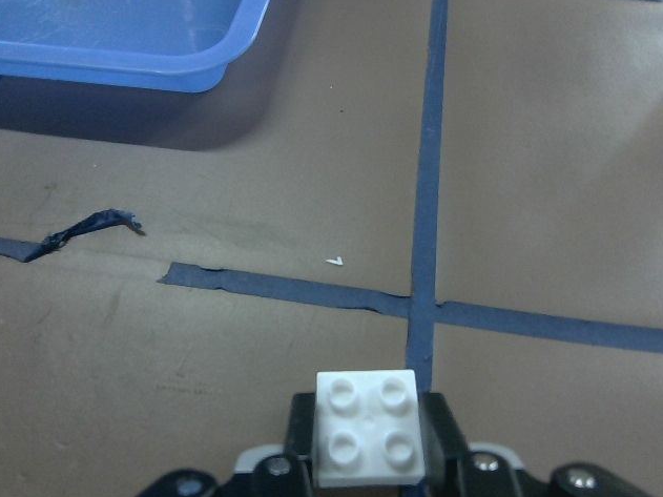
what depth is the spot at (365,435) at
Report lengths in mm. 144 mm or so.
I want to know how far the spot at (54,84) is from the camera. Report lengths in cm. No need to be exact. 26 cm from the camera.
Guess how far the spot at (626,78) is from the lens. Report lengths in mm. 271 mm.
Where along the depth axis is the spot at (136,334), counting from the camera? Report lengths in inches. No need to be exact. Somewhere near 7 in.
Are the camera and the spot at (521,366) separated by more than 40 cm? no
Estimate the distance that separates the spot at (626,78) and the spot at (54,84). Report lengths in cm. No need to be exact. roughly 31 cm
